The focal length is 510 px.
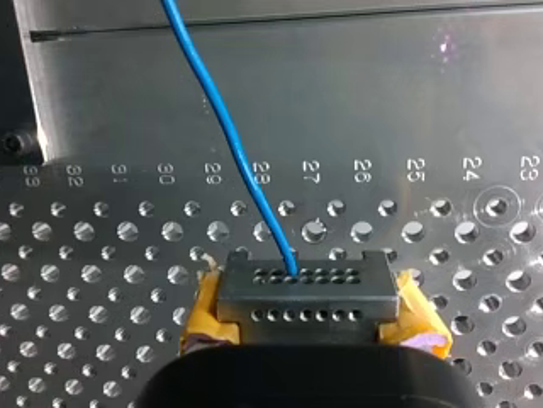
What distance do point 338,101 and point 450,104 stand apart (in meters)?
0.040

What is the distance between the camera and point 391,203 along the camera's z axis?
0.197 metres

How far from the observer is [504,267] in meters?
0.195

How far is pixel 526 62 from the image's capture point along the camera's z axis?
0.570 ft

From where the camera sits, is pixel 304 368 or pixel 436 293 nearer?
pixel 304 368

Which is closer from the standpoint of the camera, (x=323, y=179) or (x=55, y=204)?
(x=323, y=179)

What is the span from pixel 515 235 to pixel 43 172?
19.4 cm

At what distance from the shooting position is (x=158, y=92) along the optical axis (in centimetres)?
20.3

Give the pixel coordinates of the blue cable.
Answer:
[224, 119]

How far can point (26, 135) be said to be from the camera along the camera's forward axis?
0.213 m

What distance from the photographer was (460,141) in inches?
7.30

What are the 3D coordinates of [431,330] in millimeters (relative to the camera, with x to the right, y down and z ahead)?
(36, 28, 111)

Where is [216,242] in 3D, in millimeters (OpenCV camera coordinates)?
(-23, 16, 216)

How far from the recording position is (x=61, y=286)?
0.238 m

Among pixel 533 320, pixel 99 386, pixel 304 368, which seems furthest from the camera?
pixel 99 386

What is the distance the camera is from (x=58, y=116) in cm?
21.4

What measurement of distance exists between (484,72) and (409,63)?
2.6cm

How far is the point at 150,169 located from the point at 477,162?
0.129 metres
